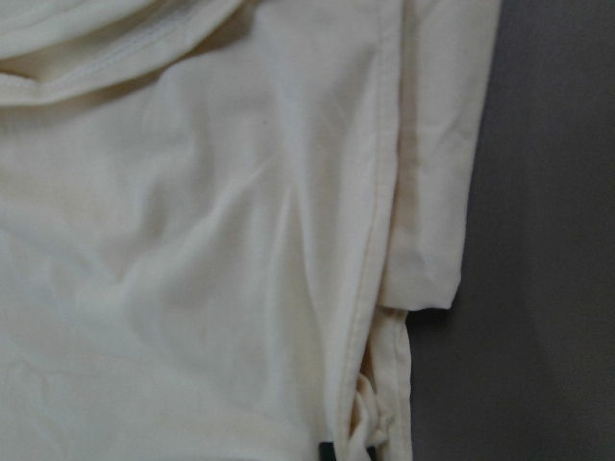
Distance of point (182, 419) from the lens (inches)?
Approx. 8.1 in.

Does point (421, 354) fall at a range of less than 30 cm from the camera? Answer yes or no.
Yes.

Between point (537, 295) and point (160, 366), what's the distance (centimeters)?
Approx. 16.5 cm.

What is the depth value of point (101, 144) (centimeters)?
Approx. 20.5 cm.

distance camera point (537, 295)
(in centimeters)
Approx. 16.6 cm.

